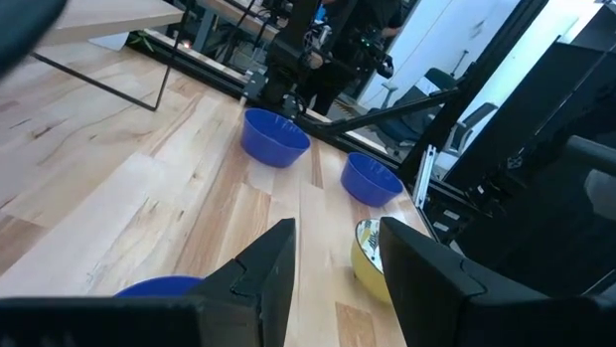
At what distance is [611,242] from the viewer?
1.777 metres

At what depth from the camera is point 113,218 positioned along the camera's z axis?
0.959 ft

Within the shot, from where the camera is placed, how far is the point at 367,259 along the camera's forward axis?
1.122 feet

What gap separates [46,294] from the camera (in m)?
0.216

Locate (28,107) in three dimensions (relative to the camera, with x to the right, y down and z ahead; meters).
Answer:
(-0.308, -0.072, 0.355)

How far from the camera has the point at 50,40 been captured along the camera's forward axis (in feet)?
0.666

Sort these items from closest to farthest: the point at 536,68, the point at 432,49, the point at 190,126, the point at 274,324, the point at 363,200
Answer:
the point at 274,324, the point at 190,126, the point at 363,200, the point at 536,68, the point at 432,49

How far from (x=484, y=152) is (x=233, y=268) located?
10.011 feet

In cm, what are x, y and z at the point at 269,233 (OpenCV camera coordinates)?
(-1.1, 1.7, 9.1)

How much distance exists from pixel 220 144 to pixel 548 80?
2.735 meters

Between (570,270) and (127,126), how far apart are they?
2.446 m

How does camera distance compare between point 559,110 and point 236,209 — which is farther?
point 559,110

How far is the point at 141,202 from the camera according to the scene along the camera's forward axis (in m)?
0.325

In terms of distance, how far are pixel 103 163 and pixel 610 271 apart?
2.416 m

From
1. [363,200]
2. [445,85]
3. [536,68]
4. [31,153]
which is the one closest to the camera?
[31,153]

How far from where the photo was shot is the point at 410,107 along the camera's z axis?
0.692m

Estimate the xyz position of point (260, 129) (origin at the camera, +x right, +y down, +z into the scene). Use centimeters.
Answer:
(-8.4, -7.8, 57.7)

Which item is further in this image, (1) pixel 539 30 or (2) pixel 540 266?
(1) pixel 539 30

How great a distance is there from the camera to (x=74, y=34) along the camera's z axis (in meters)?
0.223

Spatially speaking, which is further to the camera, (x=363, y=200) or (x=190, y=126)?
(x=363, y=200)

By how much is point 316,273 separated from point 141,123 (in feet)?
1.008

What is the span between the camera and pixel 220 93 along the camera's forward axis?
0.669 m

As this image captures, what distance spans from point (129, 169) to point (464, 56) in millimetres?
4448
